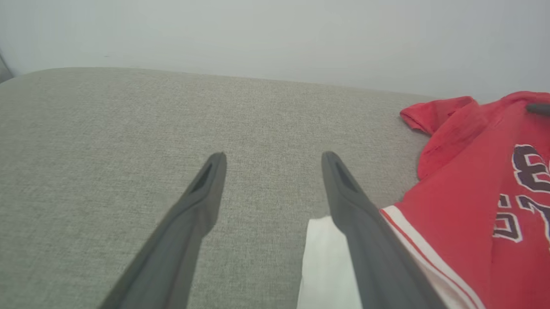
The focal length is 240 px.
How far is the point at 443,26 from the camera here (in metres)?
0.477

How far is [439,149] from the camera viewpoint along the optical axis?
22.6 cm

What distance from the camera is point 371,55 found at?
1.715 ft

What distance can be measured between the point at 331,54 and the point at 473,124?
0.361 m

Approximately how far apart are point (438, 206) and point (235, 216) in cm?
14.3

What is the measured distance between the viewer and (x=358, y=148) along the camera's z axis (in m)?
0.242

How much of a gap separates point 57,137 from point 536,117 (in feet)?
1.659

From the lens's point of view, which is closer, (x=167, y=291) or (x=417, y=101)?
(x=167, y=291)

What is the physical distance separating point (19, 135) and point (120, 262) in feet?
0.617

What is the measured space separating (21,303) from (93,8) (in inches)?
22.44

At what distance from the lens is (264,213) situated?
178mm

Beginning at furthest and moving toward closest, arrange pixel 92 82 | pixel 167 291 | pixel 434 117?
pixel 92 82 > pixel 434 117 > pixel 167 291

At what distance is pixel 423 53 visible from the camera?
1.695ft

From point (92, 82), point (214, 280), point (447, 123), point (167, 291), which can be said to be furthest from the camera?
point (92, 82)

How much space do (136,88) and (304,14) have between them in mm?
352

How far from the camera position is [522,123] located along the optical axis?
0.248 meters

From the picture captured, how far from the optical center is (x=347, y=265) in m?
0.155

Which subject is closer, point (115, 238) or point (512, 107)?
point (115, 238)

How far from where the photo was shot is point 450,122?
0.227 m

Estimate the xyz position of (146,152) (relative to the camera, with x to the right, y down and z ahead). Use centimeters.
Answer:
(-11.4, -0.2, 21.6)

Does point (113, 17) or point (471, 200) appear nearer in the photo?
point (471, 200)

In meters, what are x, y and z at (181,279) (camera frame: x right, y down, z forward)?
(-0.025, 0.033, 0.065)

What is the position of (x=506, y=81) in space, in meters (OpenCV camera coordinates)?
(0.579, -0.181, 0.553)
